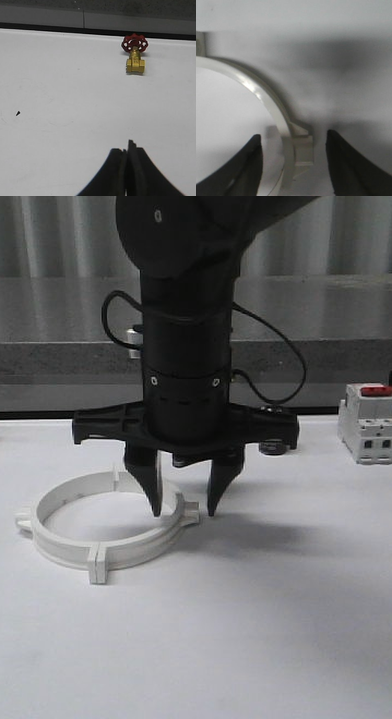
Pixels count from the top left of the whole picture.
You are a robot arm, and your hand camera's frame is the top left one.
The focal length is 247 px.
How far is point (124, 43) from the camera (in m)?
0.490
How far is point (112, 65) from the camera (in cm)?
47.9
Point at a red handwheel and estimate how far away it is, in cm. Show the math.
Pixel: (134, 42)
Opposite edges: (122, 42), (147, 42)
Size in the image = 147 − 122 = 25 px
Actual size ≈ 5.0 cm
Distance = focal length × actual size ÷ size in the image = 247 × 5.0 ÷ 25 = 49.4 cm
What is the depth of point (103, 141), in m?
0.367
